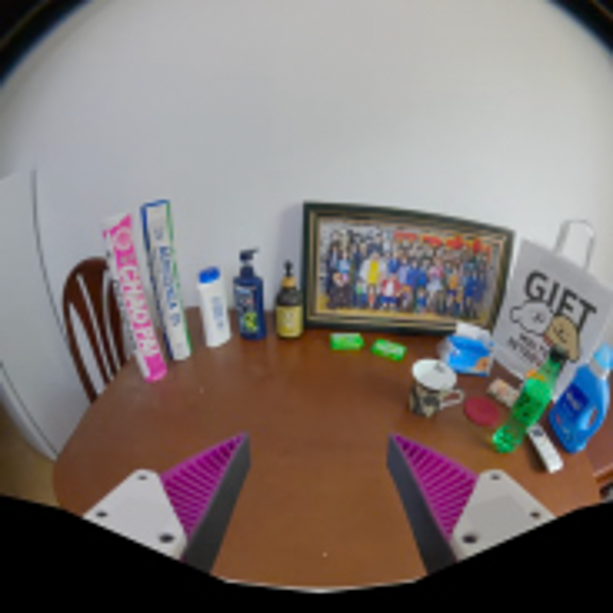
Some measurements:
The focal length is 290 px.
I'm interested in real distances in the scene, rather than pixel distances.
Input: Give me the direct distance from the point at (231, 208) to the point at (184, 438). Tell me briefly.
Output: The distance is about 61.5 centimeters.
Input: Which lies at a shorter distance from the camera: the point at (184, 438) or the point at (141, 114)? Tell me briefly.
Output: Pretty sure it's the point at (184, 438).
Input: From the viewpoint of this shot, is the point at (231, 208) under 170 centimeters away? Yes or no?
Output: yes
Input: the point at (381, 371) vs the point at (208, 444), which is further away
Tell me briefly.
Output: The farther one is the point at (381, 371).
